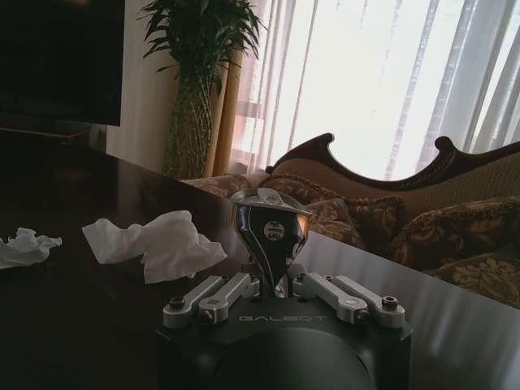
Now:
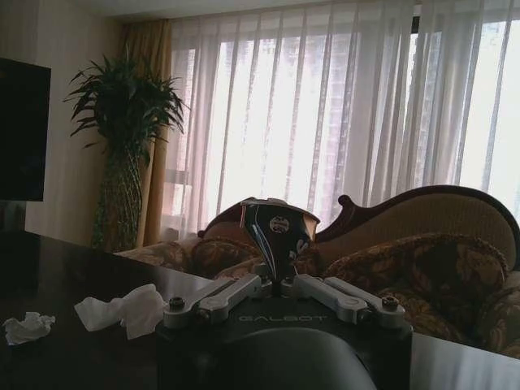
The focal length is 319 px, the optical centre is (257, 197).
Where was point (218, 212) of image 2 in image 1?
[289, 148]
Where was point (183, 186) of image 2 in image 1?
[254, 119]
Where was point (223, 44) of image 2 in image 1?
out of view
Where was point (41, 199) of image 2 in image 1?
[118, 124]
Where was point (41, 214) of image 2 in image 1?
[120, 138]
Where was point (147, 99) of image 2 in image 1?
[221, 17]
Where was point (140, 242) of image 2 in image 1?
[209, 173]
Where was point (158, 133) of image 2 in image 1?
[231, 57]
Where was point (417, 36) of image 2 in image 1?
out of view
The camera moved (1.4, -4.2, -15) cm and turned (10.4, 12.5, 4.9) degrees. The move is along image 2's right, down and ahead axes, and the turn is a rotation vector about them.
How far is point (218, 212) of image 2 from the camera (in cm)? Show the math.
In image 1: (289, 148)
Lens distortion: small
With the camera's turn undone = (289, 148) rotated by (-10.4, -12.5, -4.9) degrees = (217, 207)
Disparity in y = 207 - 212 = -5 px, too small to triangulate
Depth by eye ≈ 257.7 cm
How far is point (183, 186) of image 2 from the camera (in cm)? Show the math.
In image 1: (254, 119)
Lens distortion: small
With the camera's turn undone = (254, 119) rotated by (-10.4, -12.5, -4.9) degrees = (180, 181)
Disparity in y = 181 - 186 = -5 px, too small to triangulate
Depth by eye ≈ 276.0 cm
